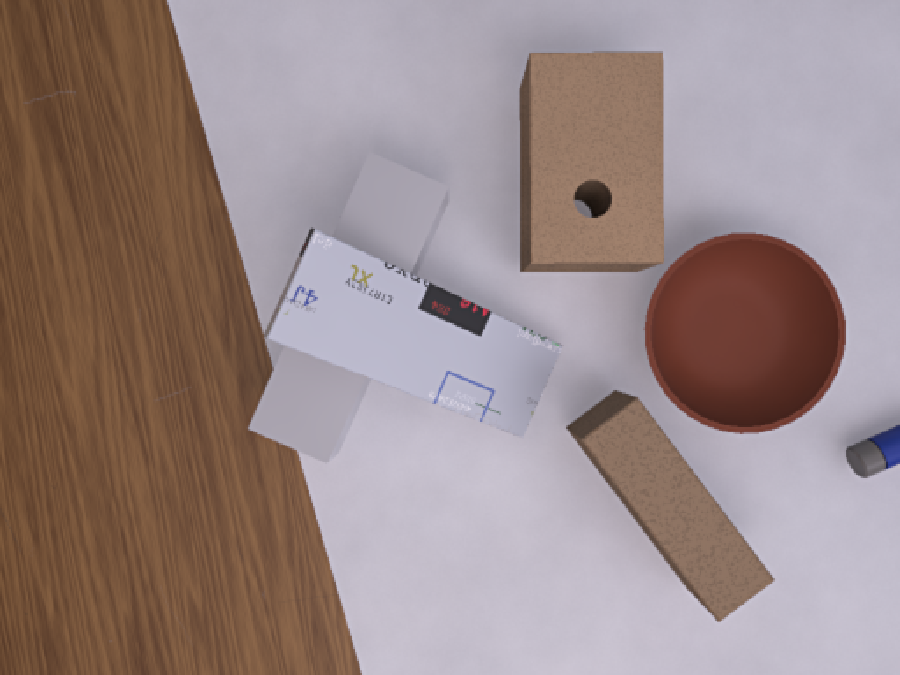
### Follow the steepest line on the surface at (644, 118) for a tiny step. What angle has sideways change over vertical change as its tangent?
90°

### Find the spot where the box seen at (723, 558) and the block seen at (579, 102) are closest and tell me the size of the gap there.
0.057 meters

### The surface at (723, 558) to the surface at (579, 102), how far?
0.204 meters

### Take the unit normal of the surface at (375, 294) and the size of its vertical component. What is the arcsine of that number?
64°

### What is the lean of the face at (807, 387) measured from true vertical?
28°

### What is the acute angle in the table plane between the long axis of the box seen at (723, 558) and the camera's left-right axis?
53°

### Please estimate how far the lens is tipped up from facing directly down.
0°

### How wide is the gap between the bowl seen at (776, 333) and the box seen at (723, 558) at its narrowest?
0.014 meters

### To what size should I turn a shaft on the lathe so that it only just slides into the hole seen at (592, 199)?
0.016 meters

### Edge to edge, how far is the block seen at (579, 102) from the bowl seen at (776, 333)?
0.007 meters

